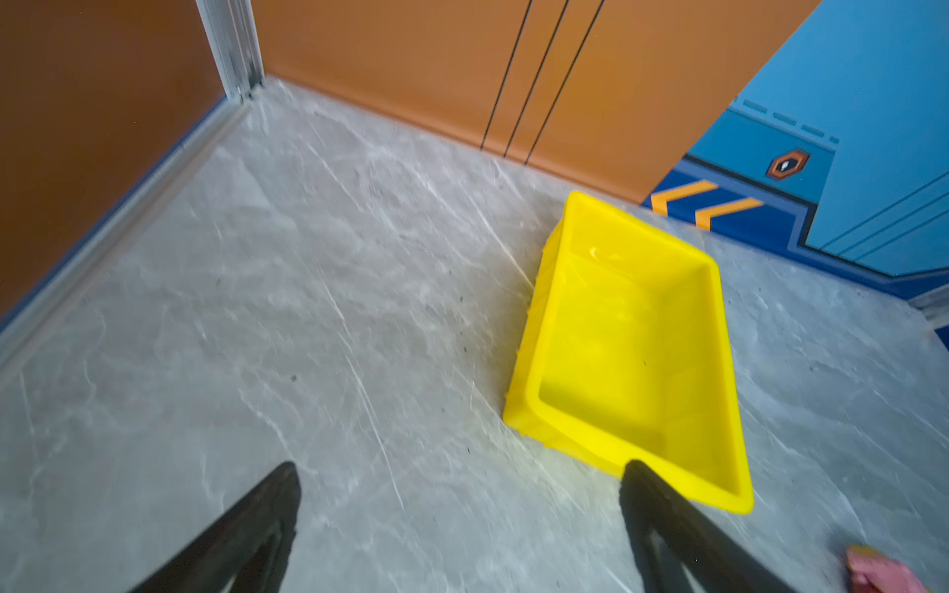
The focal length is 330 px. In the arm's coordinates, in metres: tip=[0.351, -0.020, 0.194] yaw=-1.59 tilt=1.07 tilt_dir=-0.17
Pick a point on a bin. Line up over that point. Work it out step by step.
Bin: pixel (631, 360)
Where the gripper would land: (395, 512)
Gap right in the picture ≈ 0.236 m
Gap up in the picture ≈ 0.129 m
Picture right, in the arm's axes = (cos(yaw), sin(yaw)) = (cos(-1.59), sin(-1.59)) = (-0.019, -1.000)
Picture up, in the arm's axes = (-sin(yaw), cos(yaw)) = (1.000, -0.019)
Move = gap right * picture right + gap up * picture up = 0.236 * (-0.019, -1.000) + 0.129 * (1.000, -0.019) = (0.125, -0.238) m
New position = tip + move = (0.351, -0.020) + (0.125, -0.238) = (0.476, -0.258) m
Length of the move = sqrt(0.125^2 + (-0.238)^2) = 0.269 m
Lined up to begin with (within 0.02 m)? 0.269 >= 0.02, so no
